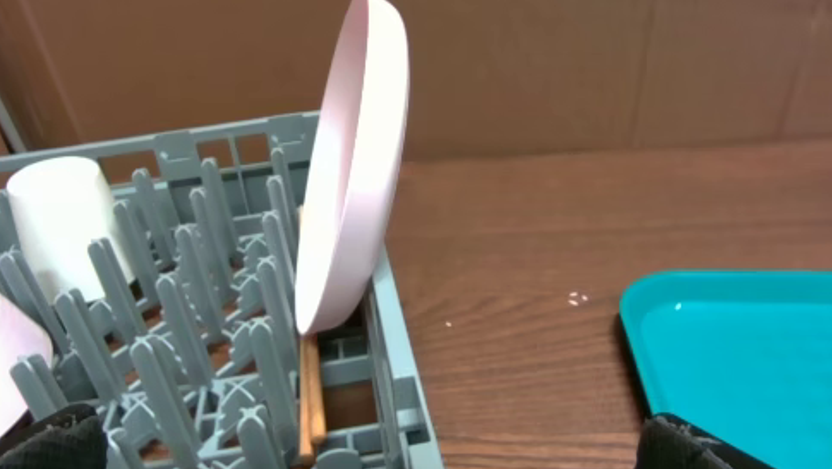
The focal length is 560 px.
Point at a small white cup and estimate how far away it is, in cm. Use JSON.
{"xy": [57, 191], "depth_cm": 35.5}
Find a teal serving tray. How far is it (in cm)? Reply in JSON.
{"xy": [777, 351], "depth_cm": 31.9}
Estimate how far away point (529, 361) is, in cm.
33.9
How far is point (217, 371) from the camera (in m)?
0.34
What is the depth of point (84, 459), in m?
0.09
